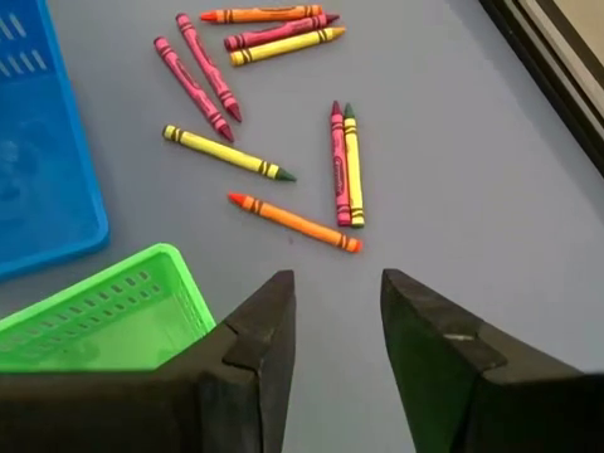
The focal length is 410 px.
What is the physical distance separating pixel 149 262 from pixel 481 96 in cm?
27.4

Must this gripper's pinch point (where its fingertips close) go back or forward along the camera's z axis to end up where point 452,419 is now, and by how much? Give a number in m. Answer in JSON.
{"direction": "back", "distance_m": 0.041}

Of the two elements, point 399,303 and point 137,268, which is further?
point 137,268

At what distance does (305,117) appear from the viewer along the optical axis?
0.951 ft

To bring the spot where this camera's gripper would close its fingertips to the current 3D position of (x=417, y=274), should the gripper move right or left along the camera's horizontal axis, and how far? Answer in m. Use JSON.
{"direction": "right", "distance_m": 0.066}

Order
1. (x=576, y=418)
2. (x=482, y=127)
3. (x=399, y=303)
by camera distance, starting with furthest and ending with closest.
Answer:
(x=482, y=127)
(x=399, y=303)
(x=576, y=418)

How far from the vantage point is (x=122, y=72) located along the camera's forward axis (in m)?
0.277

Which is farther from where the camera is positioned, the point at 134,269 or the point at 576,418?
the point at 134,269

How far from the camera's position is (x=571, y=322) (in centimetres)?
28.0

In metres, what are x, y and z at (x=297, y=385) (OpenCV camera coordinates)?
(-0.003, 0.094, 0.242)

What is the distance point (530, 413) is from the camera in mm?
48

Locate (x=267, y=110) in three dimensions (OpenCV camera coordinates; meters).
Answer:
(-0.024, -0.082, 0.287)

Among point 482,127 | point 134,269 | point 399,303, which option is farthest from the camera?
point 482,127

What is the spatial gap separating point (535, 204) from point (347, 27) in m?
0.196

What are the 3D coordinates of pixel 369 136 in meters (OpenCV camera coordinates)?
(0.048, -0.065, 0.294)

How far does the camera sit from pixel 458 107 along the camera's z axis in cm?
31.3

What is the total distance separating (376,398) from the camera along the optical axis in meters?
0.247

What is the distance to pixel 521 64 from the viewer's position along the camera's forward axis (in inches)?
13.19

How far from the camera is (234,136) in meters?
0.277

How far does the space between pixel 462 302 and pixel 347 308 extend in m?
0.079

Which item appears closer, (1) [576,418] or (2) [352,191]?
(1) [576,418]

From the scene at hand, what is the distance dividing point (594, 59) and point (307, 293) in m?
1.826

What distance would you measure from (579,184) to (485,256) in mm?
105

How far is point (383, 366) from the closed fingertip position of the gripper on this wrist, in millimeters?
164

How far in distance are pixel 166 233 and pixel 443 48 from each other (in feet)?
0.842

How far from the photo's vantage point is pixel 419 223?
0.282m

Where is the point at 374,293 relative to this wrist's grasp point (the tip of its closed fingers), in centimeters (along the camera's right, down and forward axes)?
(3.6, 2.5, 15.5)
